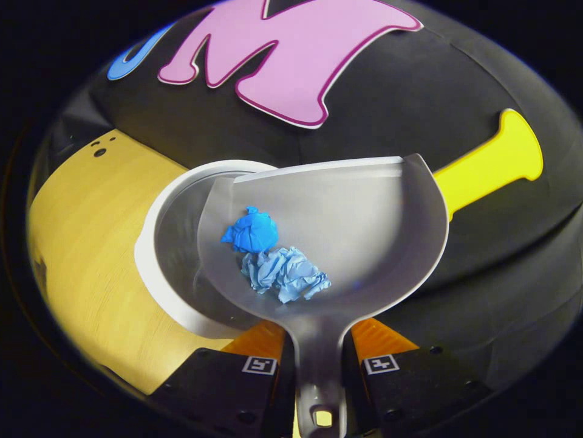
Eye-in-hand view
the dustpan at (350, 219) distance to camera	0.149 m
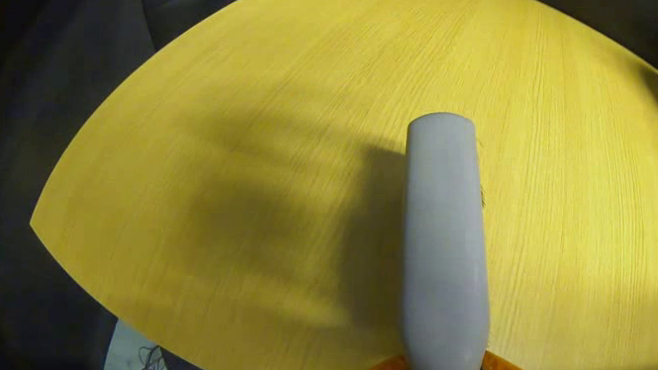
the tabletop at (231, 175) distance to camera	0.227 m
